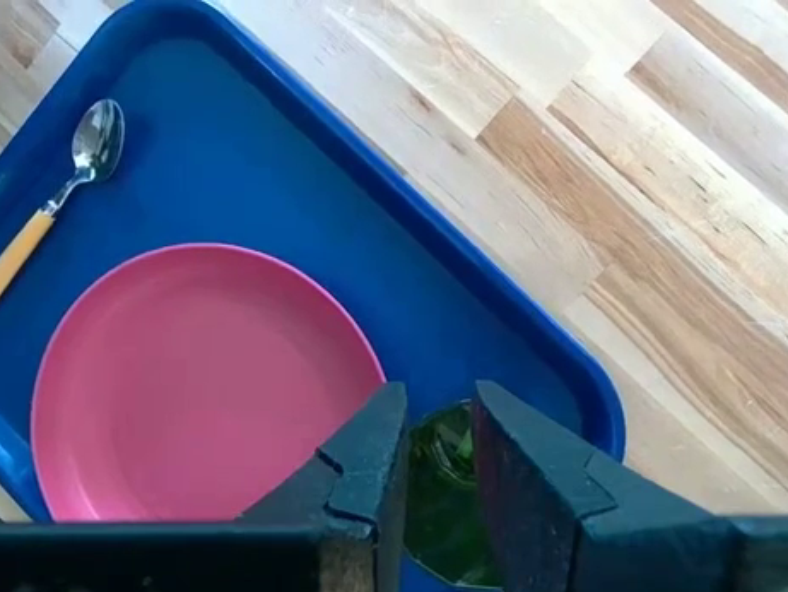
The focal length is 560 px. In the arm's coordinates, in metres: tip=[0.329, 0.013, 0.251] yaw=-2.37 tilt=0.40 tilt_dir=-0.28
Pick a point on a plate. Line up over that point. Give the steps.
Plate: pixel (212, 368)
Where the gripper would land: (490, 333)
Offset right in the picture: about -0.190 m
Offset up in the picture: about -0.026 m
Picture right, in the arm's axes = (cos(yaw), sin(yaw)) = (cos(-2.37), sin(-2.37)) = (-0.717, -0.697)
Picture up, in the arm's axes = (-sin(yaw), cos(yaw)) = (0.697, -0.717)
Move = offset right * picture right + offset up * picture up = -0.190 * (-0.717, -0.697) + (-0.026) * (0.697, -0.717) = (0.118, 0.151) m
Goal = tip + move = (0.329, 0.013) + (0.118, 0.151) = (0.447, 0.164) m
Distance to move = sqrt(0.118^2 + 0.151^2) = 0.192 m
Lined up before the move (within 0.02 m)? 0.192 >= 0.02, so no
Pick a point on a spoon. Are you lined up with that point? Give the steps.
Spoon: pixel (98, 136)
Where the gripper would land: (490, 333)
Offset right in the picture: about -0.272 m
Offset up in the picture: about 0.138 m
Picture right, in the arm's axes = (cos(yaw), sin(yaw)) = (cos(-2.37), sin(-2.37)) = (-0.717, -0.697)
Picture up, in the arm's axes = (-sin(yaw), cos(yaw)) = (0.697, -0.717)
Move = offset right * picture right + offset up * picture up = -0.272 * (-0.717, -0.697) + 0.138 * (0.697, -0.717) = (0.291, 0.091) m
Goal = tip + move = (0.329, 0.013) + (0.291, 0.091) = (0.620, 0.104) m
Distance to move = sqrt(0.291^2 + 0.091^2) = 0.305 m
Lined up (within 0.02 m)? 0.305 >= 0.02, so no
